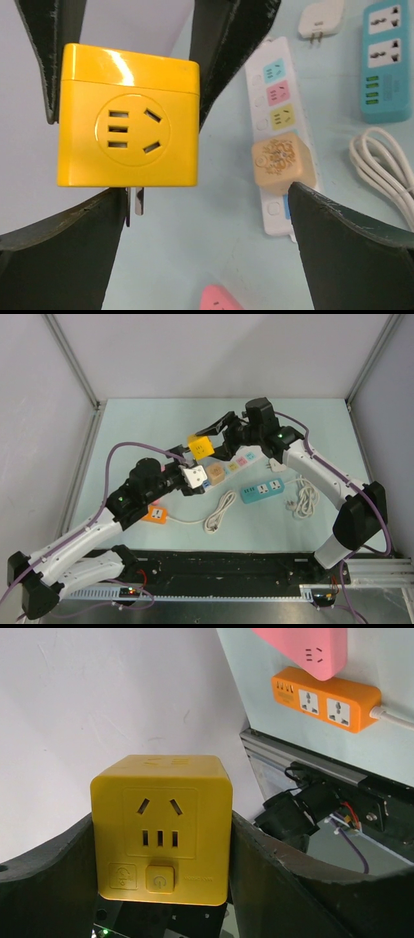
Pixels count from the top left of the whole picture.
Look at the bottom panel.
the pink triangular socket at [304, 646] lateral position vs fingertips (inches): right 6.7
gripper advance to level with the pink triangular socket at [304, 646] (inches): 10.3
jaw tip to the cube at [161, 830] distance (inches): 1.2
